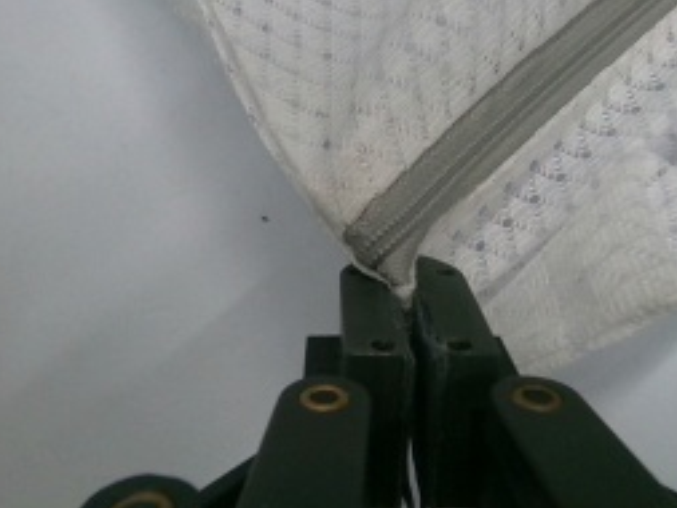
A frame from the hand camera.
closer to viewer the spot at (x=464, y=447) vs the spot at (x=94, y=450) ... the spot at (x=464, y=447)
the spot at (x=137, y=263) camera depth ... 132 mm
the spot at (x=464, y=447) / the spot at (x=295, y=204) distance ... 69 mm
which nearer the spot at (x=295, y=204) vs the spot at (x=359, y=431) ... the spot at (x=359, y=431)
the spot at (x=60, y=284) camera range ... 131 mm
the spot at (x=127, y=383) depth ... 121 mm
